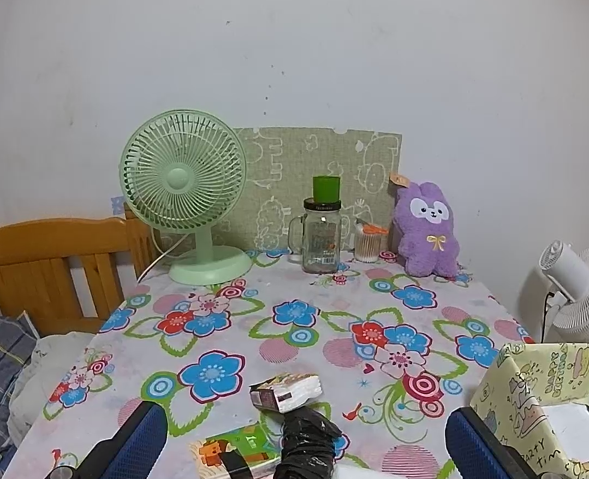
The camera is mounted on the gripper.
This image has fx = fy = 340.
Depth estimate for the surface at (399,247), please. About 68.5 cm
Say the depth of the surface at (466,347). About 41.8 cm
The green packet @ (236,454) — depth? About 23.0 cm
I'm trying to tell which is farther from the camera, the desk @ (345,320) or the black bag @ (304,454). The desk
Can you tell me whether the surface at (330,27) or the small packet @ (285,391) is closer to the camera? The small packet @ (285,391)
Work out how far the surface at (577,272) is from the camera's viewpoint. About 60.9 cm
